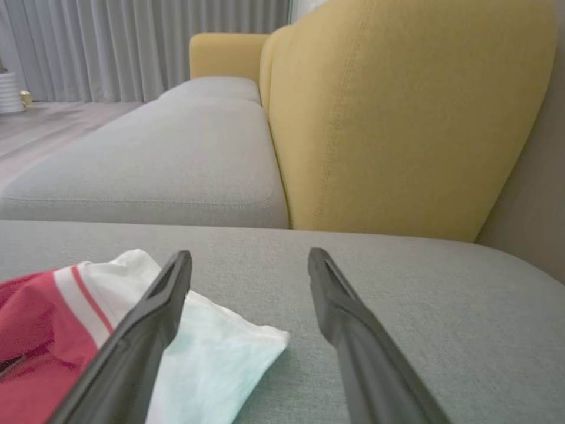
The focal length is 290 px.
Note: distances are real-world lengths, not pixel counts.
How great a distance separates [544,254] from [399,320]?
326 millimetres

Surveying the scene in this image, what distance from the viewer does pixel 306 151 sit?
1.655ft

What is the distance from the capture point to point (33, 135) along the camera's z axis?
196.3 centimetres

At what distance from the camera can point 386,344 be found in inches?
2.74

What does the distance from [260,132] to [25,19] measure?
152.43 inches

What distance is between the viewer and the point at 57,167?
53.3cm

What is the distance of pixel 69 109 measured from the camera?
9.507ft

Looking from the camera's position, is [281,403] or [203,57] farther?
[203,57]

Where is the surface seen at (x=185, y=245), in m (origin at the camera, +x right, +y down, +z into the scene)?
(-0.109, 0.037, 0.312)

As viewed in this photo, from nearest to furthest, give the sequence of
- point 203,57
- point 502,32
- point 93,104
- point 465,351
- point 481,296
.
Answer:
point 465,351 → point 481,296 → point 502,32 → point 203,57 → point 93,104

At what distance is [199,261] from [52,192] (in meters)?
0.393

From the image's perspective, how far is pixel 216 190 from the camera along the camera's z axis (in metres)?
0.522

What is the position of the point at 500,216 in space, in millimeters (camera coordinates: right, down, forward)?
(348, 8, 503)

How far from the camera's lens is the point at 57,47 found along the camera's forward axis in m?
3.058

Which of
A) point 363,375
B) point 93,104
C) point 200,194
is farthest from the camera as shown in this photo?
point 93,104

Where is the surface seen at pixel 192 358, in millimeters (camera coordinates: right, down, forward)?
(-54, 89, 164)

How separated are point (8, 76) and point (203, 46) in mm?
1952

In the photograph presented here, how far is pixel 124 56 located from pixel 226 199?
3621 mm

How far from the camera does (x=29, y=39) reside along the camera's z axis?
2.978 m

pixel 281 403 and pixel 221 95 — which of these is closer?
pixel 281 403

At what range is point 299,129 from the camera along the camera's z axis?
55.3cm

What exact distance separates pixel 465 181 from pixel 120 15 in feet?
12.650

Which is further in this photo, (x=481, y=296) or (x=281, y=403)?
(x=481, y=296)
